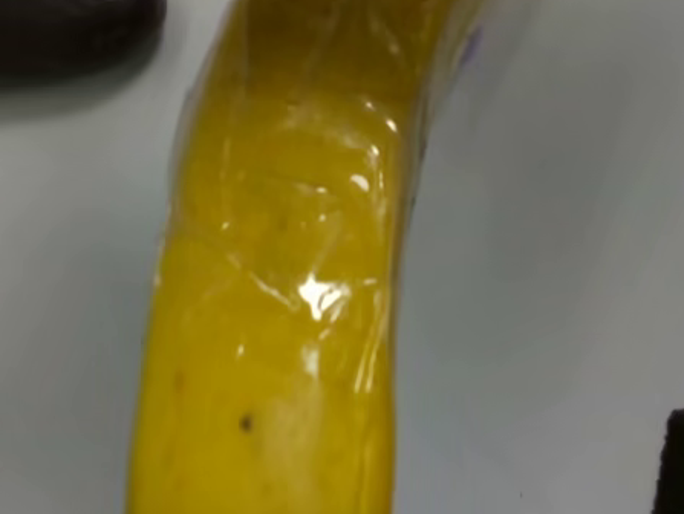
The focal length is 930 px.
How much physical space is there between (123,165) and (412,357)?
12.8 cm

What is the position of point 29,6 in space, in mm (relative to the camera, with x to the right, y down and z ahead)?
(-102, -81, 302)

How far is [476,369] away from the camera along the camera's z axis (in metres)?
0.328

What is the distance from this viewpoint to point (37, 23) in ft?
0.996

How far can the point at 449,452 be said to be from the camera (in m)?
0.328

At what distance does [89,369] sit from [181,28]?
0.131 meters

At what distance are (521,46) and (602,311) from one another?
0.095 meters

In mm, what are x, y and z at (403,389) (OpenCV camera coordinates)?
(22, 47, 331)

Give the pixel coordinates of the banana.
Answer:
(288, 334)

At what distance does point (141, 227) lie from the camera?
0.343 m

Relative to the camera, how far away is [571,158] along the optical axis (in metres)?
0.325

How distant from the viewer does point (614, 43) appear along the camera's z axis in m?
0.323

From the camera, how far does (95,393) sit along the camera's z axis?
0.344m

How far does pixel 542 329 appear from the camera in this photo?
32.5cm

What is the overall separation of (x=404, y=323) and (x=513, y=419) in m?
0.050
